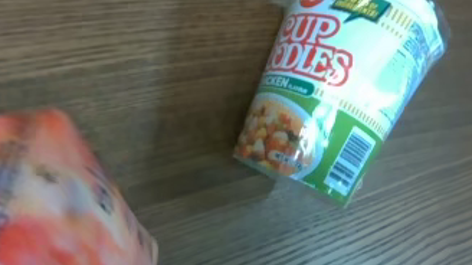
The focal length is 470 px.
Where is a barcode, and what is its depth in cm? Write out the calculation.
Pixel: (346, 169)
Edge pixels: (335, 189), (365, 135)
Apparent size = √((365 - 335)² + (189 - 135)²) = 62 px
Physical size ≈ 3.1 cm
Distance = focal length · physical size / apparent size = 470 · 3.1 / 62 = 23.5 cm
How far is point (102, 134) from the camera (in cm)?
24.5
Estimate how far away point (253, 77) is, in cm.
29.2
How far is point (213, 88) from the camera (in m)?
0.278
